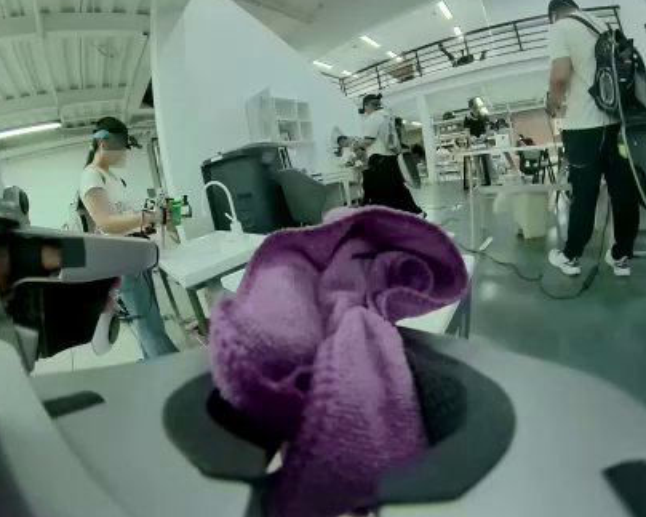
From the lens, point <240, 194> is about 146 cm away.
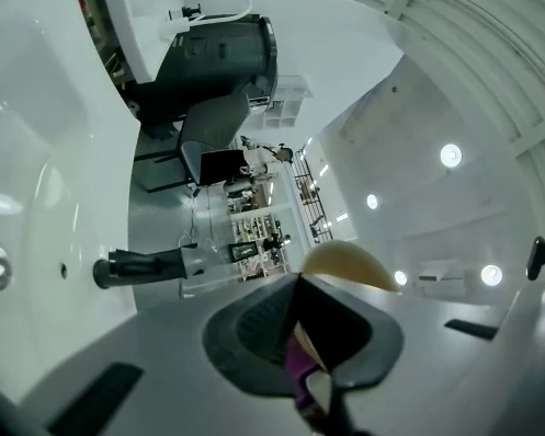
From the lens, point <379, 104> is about 352 cm away.
